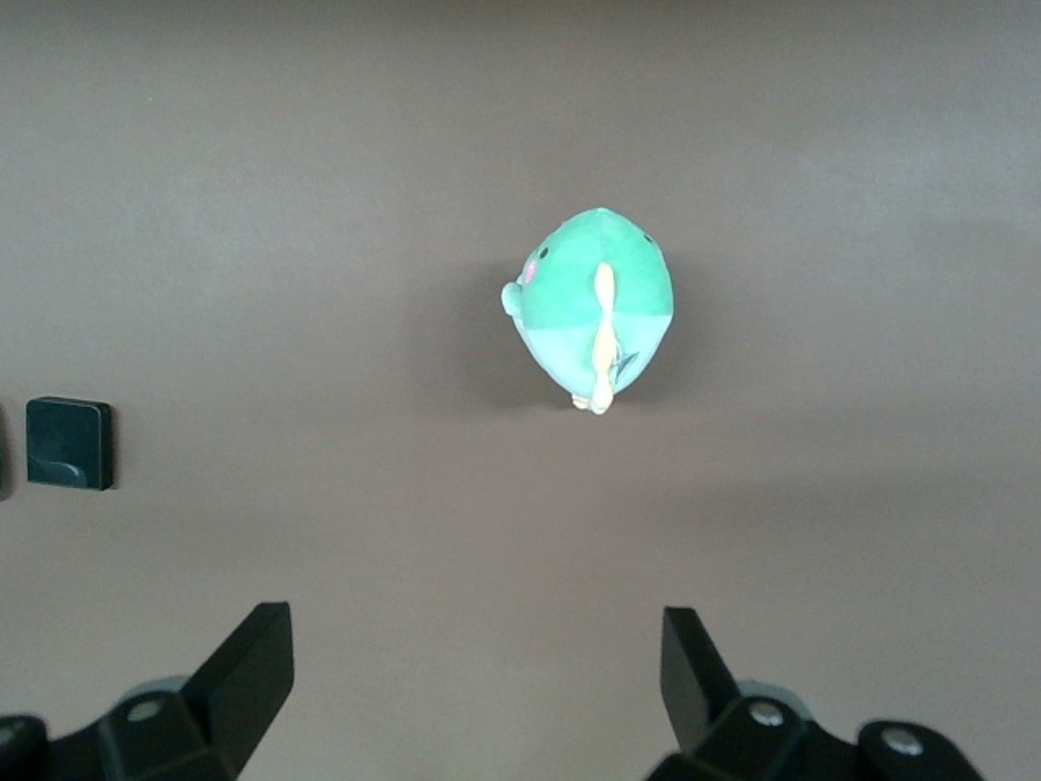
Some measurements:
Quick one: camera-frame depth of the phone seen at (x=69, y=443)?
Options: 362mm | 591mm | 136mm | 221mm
591mm

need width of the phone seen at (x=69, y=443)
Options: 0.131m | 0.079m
0.079m

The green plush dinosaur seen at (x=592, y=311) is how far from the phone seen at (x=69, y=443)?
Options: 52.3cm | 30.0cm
52.3cm

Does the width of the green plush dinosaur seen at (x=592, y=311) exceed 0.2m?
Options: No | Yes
No

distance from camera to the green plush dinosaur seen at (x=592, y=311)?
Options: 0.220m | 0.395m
0.395m

